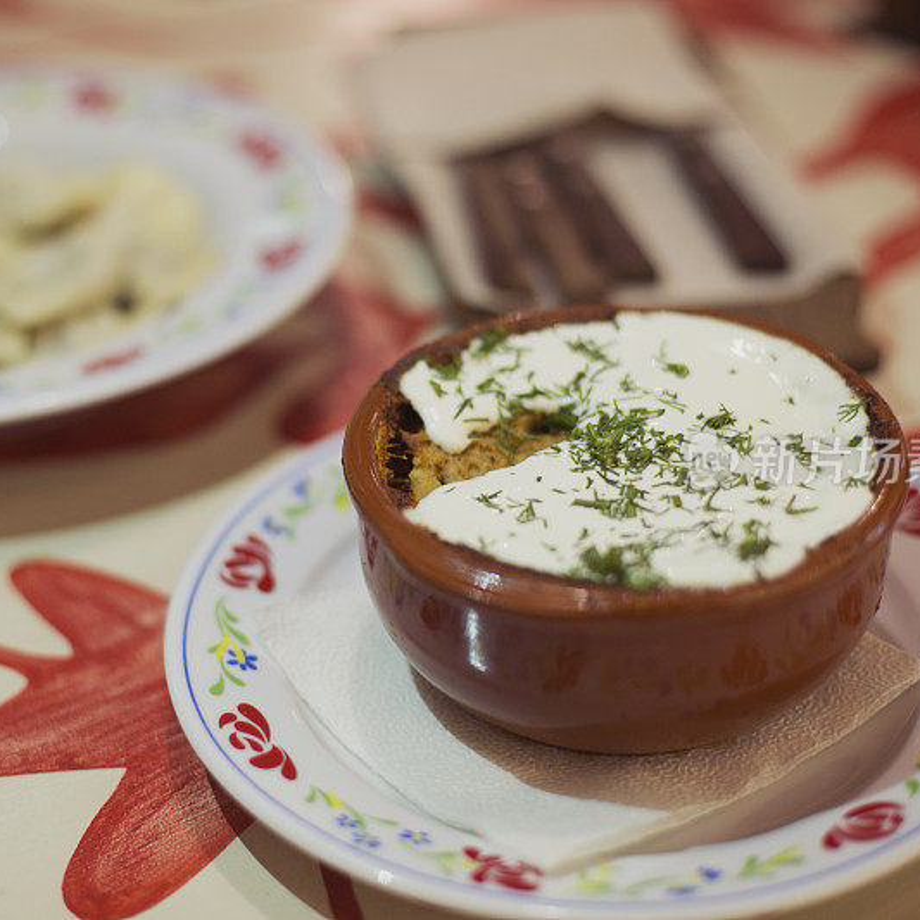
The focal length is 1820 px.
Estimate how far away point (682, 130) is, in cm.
75.5
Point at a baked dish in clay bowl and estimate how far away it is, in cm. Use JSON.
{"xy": [622, 518], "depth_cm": 42.0}
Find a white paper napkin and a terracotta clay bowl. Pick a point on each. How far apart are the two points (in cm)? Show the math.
White paper napkin: at (530, 770), depth: about 43.2 cm
Terracotta clay bowl: at (606, 627), depth: about 39.6 cm
Difference across the image: about 4.0 cm
Depth difference = 43.2 - 39.6 = 3.6 cm
Distance = sqrt(difference across the image^2 + depth difference^2) = sqrt(4.0^2 + 3.6^2) = 5.4 cm
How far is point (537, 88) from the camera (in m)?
0.790
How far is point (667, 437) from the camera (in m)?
0.445
